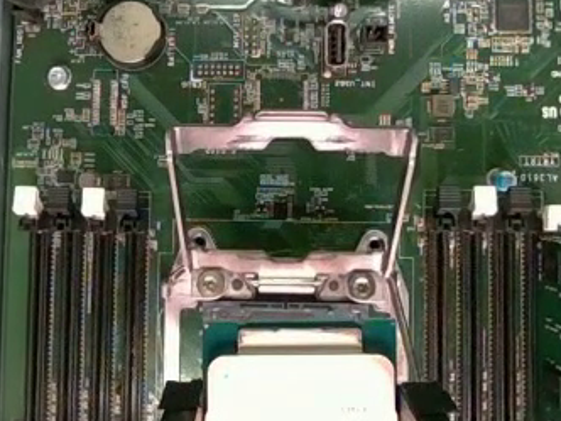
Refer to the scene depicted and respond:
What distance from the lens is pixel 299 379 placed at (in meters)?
0.150

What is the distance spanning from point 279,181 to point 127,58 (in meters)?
0.062

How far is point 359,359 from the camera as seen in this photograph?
15.0 centimetres

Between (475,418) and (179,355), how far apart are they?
9.3 cm

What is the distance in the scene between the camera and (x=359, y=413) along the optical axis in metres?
0.150

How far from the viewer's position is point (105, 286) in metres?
0.212

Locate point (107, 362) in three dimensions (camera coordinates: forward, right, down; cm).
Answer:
(21.3, -5.4, 4.7)

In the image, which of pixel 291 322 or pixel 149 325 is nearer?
pixel 291 322

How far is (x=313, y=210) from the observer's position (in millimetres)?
213

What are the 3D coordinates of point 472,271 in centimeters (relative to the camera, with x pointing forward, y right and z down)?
(21.1, 5.9, 1.8)

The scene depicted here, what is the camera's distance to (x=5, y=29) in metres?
0.208

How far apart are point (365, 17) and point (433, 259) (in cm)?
8.0

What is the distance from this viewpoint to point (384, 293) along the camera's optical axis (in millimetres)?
209

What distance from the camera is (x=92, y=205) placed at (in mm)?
196

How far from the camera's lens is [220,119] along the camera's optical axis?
0.213m

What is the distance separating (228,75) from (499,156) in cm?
9.0

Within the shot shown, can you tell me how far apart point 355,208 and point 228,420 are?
87 mm

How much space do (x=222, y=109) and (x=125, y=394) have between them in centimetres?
9.4

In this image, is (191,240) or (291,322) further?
(191,240)

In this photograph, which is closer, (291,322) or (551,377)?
(291,322)

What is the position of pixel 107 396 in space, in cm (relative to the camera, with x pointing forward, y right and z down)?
(21.2, -5.4, 5.8)
